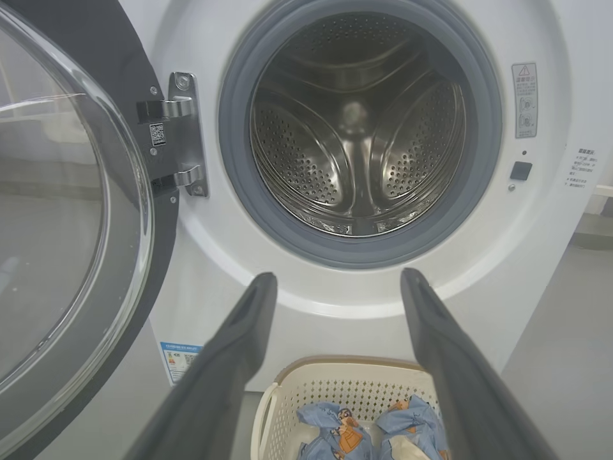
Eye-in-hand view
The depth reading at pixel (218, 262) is 447 mm.
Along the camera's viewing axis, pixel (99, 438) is 518 mm out.
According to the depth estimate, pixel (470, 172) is 369 mm from the camera.
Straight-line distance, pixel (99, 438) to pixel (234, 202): 452 mm.
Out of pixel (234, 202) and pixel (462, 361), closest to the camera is pixel (462, 361).
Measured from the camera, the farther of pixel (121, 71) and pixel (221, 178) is pixel (221, 178).
